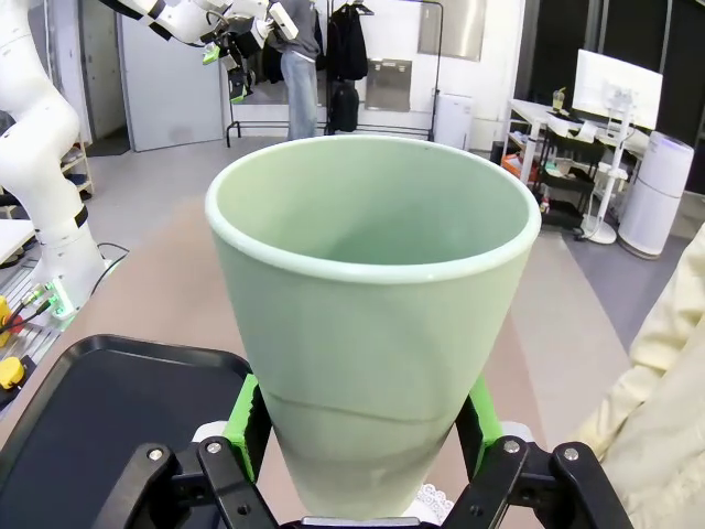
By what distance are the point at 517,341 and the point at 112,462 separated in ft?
1.537

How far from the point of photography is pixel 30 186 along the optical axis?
48.9 centimetres

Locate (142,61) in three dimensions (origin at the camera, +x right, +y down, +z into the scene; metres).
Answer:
(-2.174, -2.166, 3.237)

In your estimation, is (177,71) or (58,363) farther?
(177,71)

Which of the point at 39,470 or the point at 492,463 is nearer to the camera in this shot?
the point at 492,463

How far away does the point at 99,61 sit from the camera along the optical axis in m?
3.705

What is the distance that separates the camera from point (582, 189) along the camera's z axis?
229.9cm

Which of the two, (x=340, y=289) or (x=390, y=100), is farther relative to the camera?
(x=390, y=100)

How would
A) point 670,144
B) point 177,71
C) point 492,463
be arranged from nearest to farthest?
point 492,463 < point 670,144 < point 177,71

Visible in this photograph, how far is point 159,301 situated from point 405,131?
368.3 cm

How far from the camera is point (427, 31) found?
3.188 m

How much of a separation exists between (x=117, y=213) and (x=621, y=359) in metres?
3.273

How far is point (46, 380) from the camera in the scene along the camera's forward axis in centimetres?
35.1

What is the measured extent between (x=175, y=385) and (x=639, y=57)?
4828 millimetres

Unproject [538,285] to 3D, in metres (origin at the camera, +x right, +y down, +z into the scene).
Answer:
(0.972, 0.058, 2.005)

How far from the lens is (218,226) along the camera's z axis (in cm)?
7.8

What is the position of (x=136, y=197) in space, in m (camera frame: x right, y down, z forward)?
(-1.739, -0.608, 2.779)

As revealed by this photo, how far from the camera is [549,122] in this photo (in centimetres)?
232.6

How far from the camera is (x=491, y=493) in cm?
8.4

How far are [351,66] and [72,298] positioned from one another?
10.637 ft

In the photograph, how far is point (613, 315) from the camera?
71.11 inches

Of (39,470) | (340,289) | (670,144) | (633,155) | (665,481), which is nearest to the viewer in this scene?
(340,289)

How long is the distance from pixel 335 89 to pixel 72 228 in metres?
3.230
